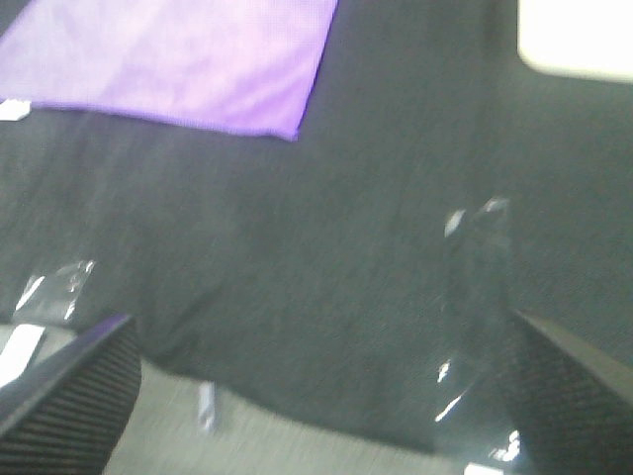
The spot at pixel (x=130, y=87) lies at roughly 18.6 in from the camera.
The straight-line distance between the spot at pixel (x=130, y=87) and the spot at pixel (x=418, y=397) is 14.7 in.
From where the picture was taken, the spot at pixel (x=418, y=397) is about 12.3 in away.
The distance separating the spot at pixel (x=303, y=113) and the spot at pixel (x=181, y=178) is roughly 4.8 in.
